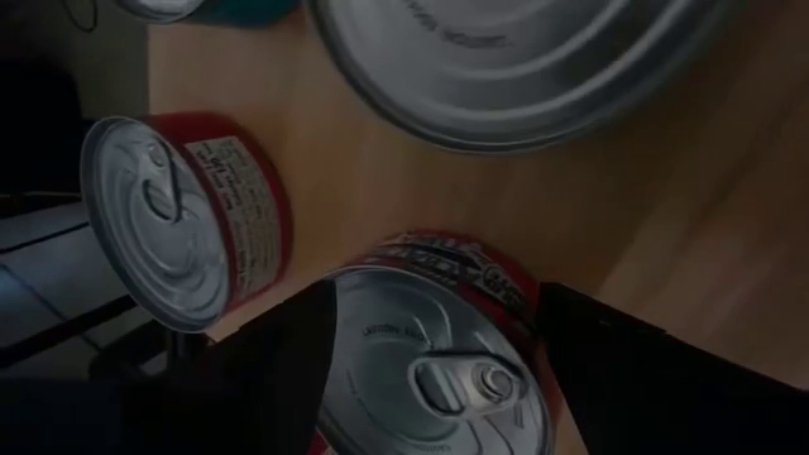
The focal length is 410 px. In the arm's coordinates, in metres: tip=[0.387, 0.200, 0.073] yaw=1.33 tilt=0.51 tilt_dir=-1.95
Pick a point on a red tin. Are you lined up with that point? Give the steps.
Red tin: at (435, 367)
Where the gripper would land: (445, 302)
Offset right in the picture ~ 0.001 m
Offset up in the picture ~ -0.016 m
Picture right, in the arm's axes = (cos(yaw), sin(yaw)) = (cos(1.33), sin(1.33)) = (0.238, 0.971)
Picture up, in the arm's axes = (-sin(yaw), cos(yaw)) = (-0.971, 0.238)
Move = offset right * picture right + offset up * picture up = 0.001 * (0.238, 0.971) + (-0.016) * (-0.971, 0.238) = (0.016, -0.003) m
Target = tip + move = (0.387, 0.200) + (0.016, -0.003) = (0.403, 0.197) m
Distance to move = sqrt(0.016**2 + (-0.003)**2) = 0.016 m
Lined up (within 0.02 m)? 0.016 < 0.02, so yes
